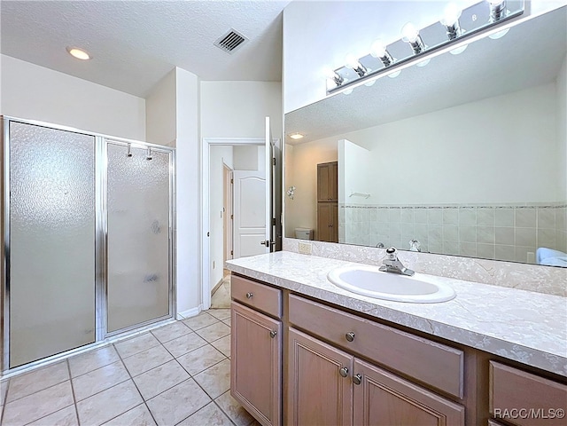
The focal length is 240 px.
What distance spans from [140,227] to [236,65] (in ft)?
6.31

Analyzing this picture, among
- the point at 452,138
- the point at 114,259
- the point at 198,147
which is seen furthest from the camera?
the point at 198,147

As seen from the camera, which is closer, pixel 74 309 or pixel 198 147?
pixel 74 309

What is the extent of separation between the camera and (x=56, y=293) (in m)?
1.94

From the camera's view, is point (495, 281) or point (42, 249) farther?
point (42, 249)

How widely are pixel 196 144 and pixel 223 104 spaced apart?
0.59 m

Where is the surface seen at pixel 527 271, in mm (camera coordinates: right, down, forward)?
(968, 230, 964)

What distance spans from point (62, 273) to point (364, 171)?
245cm

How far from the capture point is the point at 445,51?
116 centimetres

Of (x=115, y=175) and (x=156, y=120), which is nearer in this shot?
(x=115, y=175)

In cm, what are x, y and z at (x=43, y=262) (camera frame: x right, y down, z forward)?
(-185, 38, 188)

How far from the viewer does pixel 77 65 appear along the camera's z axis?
2.49 metres

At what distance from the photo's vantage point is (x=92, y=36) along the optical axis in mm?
2088

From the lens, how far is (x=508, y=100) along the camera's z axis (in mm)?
1024

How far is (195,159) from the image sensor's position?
8.96 ft

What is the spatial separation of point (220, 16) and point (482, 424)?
2.63 m

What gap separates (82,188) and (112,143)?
48cm

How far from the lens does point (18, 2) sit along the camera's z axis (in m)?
1.75

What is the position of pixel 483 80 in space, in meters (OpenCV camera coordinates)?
(0.88, -0.59, 1.08)

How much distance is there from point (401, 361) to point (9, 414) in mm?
2120

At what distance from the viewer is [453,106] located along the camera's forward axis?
45.8 inches

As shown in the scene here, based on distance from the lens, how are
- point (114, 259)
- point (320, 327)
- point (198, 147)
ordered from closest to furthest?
point (320, 327) → point (114, 259) → point (198, 147)

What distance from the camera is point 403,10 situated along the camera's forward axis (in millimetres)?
1284
